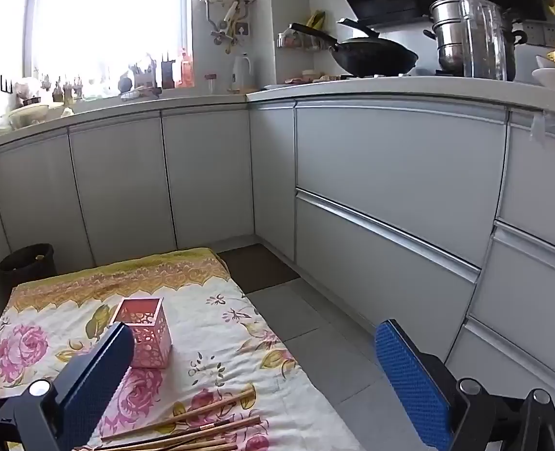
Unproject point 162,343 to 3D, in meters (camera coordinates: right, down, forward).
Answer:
(-0.183, 0.189, 0.426)

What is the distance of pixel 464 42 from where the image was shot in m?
0.499

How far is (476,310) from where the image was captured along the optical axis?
52.0 cm

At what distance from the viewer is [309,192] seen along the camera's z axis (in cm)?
103.5

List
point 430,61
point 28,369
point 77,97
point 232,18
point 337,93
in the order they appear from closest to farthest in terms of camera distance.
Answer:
point 28,369, point 337,93, point 430,61, point 77,97, point 232,18

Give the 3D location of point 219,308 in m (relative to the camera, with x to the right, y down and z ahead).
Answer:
(-0.118, 0.170, 0.593)

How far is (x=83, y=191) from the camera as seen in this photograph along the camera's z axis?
1.046 meters

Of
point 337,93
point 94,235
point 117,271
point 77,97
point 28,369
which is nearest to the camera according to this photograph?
point 28,369

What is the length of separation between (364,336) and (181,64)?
1750 mm

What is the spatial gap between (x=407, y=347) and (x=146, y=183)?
1.267 metres

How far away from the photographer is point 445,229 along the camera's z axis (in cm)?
58.0

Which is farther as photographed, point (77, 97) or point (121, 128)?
point (77, 97)

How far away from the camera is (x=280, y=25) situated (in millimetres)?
1453

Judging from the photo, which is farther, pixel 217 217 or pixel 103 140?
pixel 217 217

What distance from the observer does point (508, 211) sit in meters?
0.435

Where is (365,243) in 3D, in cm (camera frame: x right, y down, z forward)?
(25.3, 5.0, 82.9)

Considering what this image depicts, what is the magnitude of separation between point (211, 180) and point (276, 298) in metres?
0.604

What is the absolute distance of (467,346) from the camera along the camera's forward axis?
0.543 meters

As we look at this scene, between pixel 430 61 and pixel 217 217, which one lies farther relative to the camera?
pixel 217 217

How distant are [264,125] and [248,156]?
0.212 metres

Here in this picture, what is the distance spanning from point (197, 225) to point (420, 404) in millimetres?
1362

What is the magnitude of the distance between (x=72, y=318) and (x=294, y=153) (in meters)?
0.876

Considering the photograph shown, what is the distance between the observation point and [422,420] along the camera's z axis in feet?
0.221
